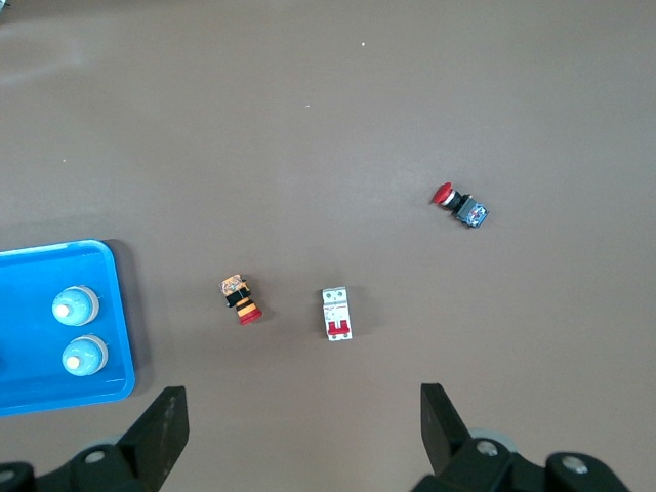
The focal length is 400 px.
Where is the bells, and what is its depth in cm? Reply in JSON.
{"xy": [77, 306], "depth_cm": 61.3}
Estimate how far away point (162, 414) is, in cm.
12.6
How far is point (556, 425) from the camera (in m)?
0.65
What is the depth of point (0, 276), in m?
0.65
